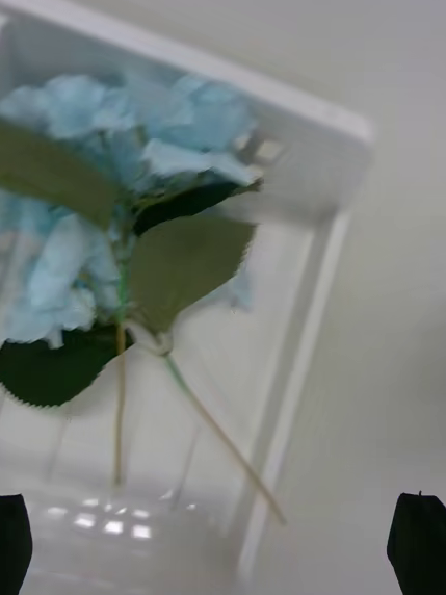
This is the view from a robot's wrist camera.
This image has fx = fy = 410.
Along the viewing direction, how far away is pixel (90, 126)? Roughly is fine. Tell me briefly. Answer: Depth: 25 cm.
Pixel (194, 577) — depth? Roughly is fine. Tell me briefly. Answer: Maybe 31 cm.
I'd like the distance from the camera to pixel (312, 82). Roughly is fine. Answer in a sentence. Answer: It's about 38 cm away.
